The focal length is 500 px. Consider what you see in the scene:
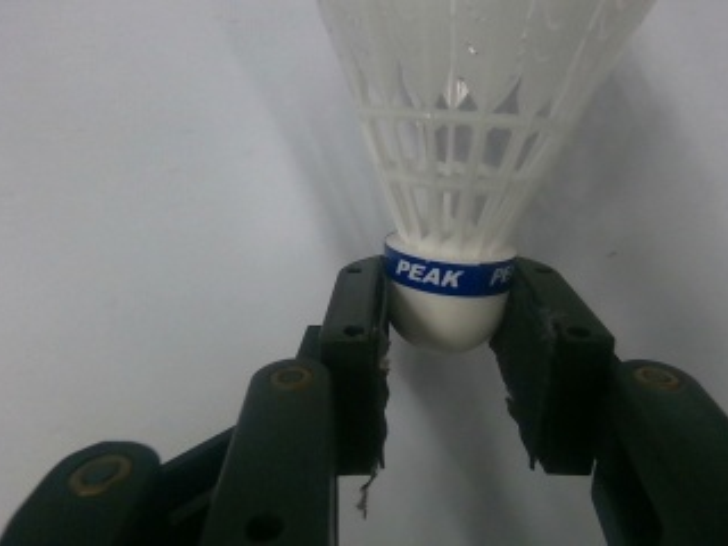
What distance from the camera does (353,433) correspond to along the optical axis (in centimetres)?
7.1

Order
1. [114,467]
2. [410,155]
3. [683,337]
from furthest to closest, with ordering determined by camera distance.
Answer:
[683,337]
[410,155]
[114,467]

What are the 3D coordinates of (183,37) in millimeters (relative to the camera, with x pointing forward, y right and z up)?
(124, -44, 58)

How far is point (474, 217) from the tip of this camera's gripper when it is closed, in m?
0.035

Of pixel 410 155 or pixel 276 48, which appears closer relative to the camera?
pixel 410 155

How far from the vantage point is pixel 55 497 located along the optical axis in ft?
0.168

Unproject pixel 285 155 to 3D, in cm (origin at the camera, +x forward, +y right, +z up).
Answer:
(12.3, -1.9, 2.9)

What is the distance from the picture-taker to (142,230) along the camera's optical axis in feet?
0.407

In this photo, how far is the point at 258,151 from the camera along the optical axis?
12.3 centimetres

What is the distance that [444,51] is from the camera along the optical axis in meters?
0.066

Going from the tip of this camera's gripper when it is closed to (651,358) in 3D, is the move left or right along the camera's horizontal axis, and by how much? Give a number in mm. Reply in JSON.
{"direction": "right", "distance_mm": 56}

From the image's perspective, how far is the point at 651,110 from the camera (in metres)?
0.120

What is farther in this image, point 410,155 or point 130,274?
point 130,274

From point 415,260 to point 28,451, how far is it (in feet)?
0.357

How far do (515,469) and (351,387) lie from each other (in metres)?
0.072

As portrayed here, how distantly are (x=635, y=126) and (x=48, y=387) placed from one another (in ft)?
0.521

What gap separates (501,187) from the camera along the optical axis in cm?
7.6

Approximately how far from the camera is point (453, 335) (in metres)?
0.087

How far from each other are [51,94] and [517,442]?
14.3 centimetres

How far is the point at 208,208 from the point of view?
0.124 m

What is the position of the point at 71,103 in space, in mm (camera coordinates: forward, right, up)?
(125, -71, 42)

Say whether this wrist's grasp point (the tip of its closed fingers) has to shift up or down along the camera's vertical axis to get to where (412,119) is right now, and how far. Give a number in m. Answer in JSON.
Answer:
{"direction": "up", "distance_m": 0.029}

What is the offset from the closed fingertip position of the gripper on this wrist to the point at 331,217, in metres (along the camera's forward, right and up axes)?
(0.011, -0.024, 0.020)

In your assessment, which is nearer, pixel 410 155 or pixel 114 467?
pixel 114 467

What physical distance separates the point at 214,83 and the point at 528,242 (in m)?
0.087

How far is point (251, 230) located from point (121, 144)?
0.125 ft

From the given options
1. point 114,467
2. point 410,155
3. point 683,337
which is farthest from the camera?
point 683,337
